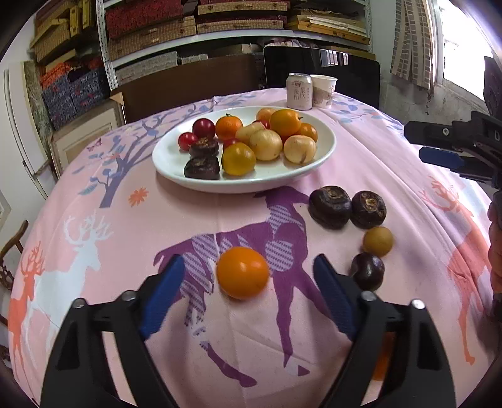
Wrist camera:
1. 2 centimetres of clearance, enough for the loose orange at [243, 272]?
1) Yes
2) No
2)
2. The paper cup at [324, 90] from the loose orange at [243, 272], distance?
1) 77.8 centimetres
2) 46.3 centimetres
2)
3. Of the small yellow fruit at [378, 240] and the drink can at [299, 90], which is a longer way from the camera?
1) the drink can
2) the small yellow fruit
1)
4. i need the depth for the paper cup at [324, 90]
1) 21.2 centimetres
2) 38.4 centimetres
2)
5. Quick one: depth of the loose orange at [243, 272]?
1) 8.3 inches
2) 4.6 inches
2)
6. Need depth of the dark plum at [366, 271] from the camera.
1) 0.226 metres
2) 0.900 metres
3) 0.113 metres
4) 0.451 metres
3)
